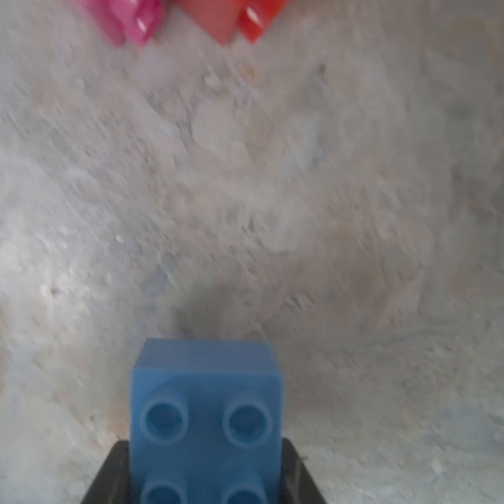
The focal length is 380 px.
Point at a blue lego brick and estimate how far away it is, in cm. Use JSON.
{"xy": [205, 392], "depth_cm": 7.7}
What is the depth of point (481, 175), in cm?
10.2
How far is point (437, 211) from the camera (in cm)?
10.4
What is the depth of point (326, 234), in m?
0.104
